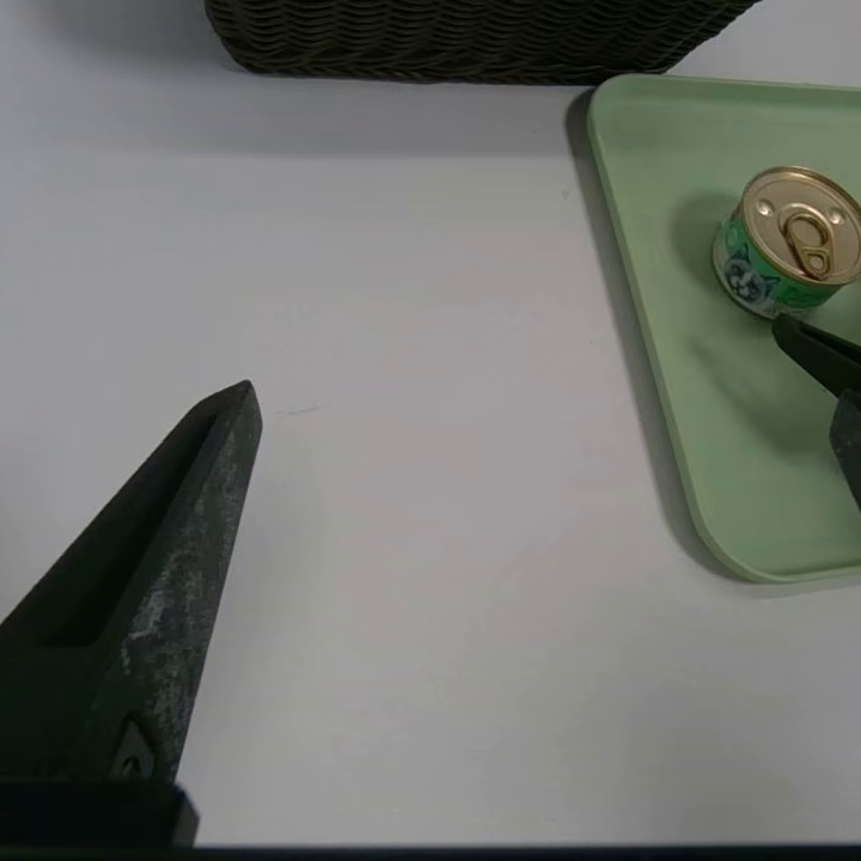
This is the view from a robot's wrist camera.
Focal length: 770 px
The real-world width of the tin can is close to 7.4 centimetres.
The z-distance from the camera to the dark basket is 35.1 centimetres.
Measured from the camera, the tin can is 34.0 centimetres away.
